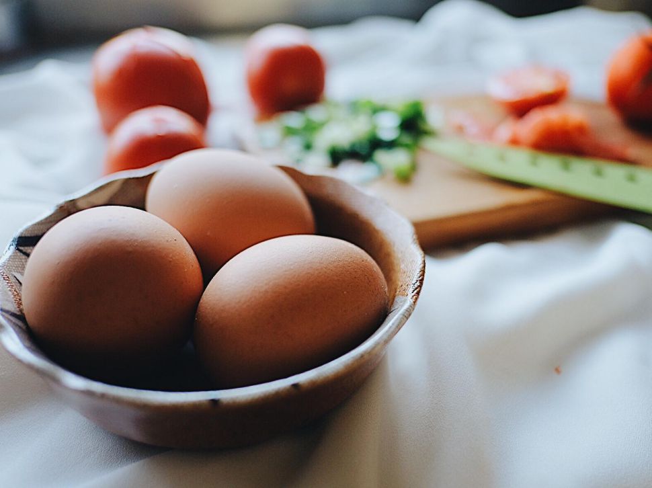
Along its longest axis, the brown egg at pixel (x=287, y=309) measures 6.3 cm.
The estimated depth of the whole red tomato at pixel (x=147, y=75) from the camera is 40.3 cm.
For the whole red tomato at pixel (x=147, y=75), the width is 5.2 cm.
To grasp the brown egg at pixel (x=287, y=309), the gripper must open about 4.2 cm.
